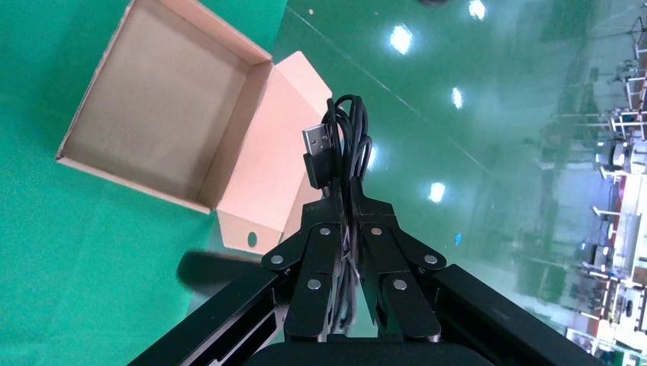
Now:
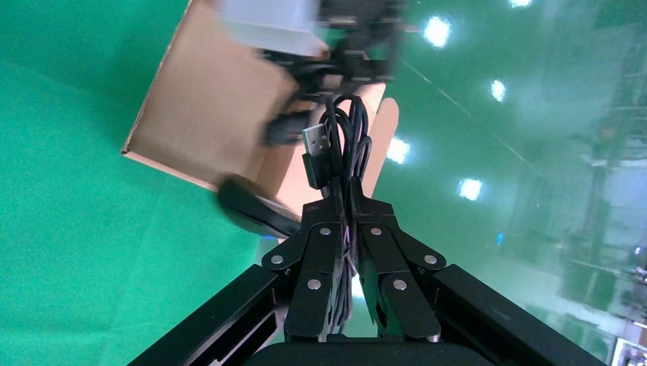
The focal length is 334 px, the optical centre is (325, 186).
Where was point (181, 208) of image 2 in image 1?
[122, 214]
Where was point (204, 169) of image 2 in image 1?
[146, 175]
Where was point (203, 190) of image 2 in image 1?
[146, 196]
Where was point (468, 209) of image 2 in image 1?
[427, 211]
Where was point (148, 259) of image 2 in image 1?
[87, 266]
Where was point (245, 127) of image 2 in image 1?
[190, 133]
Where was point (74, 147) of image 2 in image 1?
[1, 154]
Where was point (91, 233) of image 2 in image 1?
[21, 241]
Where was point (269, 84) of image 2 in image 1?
[214, 92]
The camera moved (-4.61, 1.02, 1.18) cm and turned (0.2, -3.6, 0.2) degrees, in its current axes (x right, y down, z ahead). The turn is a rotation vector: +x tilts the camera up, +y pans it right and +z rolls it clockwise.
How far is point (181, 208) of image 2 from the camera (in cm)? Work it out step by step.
Match in image 1: (122, 214)
Lens distortion: small
With the camera's turn undone = (122, 214) rotated by (-0.2, 3.6, -0.2) degrees = (150, 215)
Parallax in x = 150 - 181 = -31 px
Pixels from centre = 150 - 325 = -175 px
Depth = (focal length * move right - pixels from centre * move ahead) / parallax = (334 * (-4.61) - (-175) * 1.18) / (-31) = (-1539.74 - (-206.5)) / (-31) = -1333.24 / (-31) = 43.0 cm
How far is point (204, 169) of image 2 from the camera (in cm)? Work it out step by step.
Match in image 1: (146, 175)
Lens distortion: small
With the camera's turn undone = (146, 175) rotated by (-0.2, 3.6, -0.2) degrees = (172, 177)
Parallax in x = 172 - 204 = -32 px
Pixels from centre = 172 - 325 = -153 px
Depth = (focal length * move right - pixels from centre * move ahead) / parallax = (334 * (-4.61) - (-153) * 1.18) / (-32) = (-1539.74 - (-180.54)) / (-32) = -1359.2 / (-32) = 42.5 cm
